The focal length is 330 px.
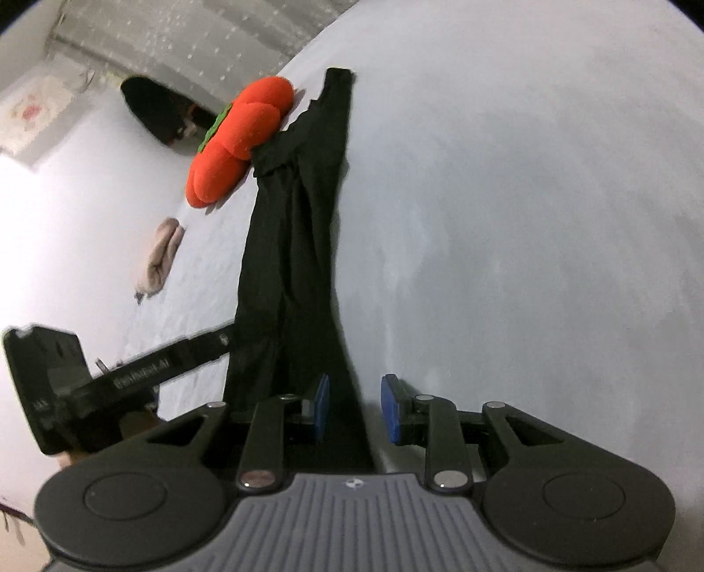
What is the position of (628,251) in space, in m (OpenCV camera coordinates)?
(0.116, -0.023, 0.101)

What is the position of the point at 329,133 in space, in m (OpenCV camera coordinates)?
(-0.030, -0.215, 0.370)

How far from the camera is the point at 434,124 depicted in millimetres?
230

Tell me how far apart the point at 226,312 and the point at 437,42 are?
422mm

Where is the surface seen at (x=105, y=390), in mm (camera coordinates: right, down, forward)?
(-139, 47, 141)

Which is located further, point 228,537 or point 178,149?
point 178,149

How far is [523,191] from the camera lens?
5.99 inches

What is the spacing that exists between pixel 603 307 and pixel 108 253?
2.300 meters

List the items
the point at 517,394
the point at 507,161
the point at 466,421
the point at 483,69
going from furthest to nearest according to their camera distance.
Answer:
the point at 483,69 → the point at 507,161 → the point at 517,394 → the point at 466,421

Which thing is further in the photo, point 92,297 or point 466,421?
point 92,297

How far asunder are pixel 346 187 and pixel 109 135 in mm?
2777

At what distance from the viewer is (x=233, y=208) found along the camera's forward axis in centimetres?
56.1

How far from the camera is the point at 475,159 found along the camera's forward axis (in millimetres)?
186

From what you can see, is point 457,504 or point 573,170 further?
point 573,170

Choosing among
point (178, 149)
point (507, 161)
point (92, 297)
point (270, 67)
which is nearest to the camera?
point (507, 161)

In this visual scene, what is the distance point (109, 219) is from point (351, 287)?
2290 millimetres

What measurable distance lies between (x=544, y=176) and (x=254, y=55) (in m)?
2.698

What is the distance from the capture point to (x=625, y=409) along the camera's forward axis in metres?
0.085

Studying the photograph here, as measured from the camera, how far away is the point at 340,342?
209 mm

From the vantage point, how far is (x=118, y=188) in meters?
1.813

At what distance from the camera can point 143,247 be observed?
1862 mm

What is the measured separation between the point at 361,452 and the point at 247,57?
277.8 cm

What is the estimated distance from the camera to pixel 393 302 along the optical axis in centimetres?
19.1
